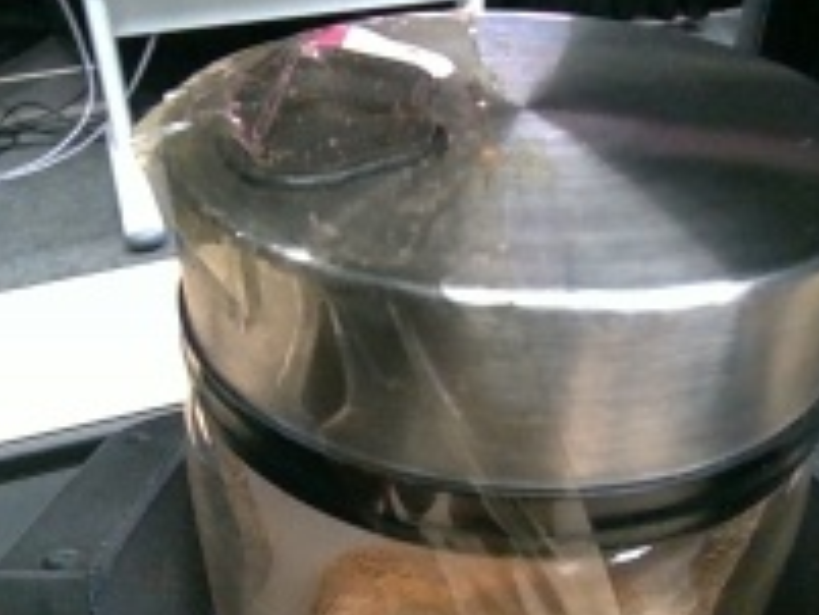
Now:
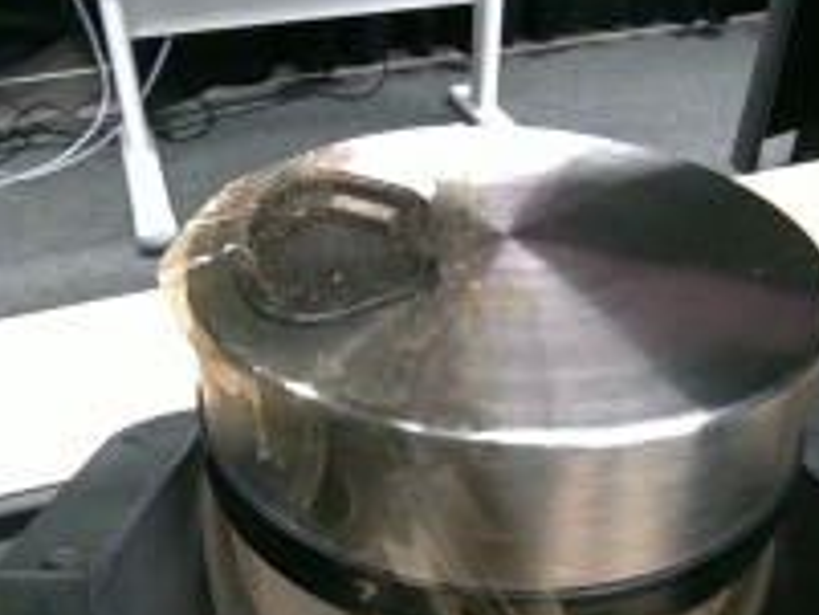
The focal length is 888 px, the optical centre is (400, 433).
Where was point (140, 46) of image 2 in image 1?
[125, 45]
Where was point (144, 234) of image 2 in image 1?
[132, 230]
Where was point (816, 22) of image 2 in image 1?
[788, 15]
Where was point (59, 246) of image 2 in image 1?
[46, 243]
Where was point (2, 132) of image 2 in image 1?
out of view
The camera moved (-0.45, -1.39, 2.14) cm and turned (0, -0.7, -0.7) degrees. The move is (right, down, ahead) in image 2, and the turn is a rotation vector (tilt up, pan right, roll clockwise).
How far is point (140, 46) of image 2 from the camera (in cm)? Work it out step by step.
Same point in image 1: (125, 45)
Lens distortion: small
Corrected for the turn = (125, 45) rotated by (0, 0.7, 0.7) degrees = (142, 43)
Parallax in y = 43 - 46 = -3 px, too small to triangulate
Depth ≈ 159.8 cm
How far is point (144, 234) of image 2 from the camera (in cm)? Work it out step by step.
Same point in image 1: (132, 230)
Lens distortion: small
Corrected for the turn = (132, 230) rotated by (0, 0.7, 0.7) degrees = (146, 228)
Parallax in y = 228 - 234 = -6 px, too small to triangulate
Depth ≈ 141.2 cm
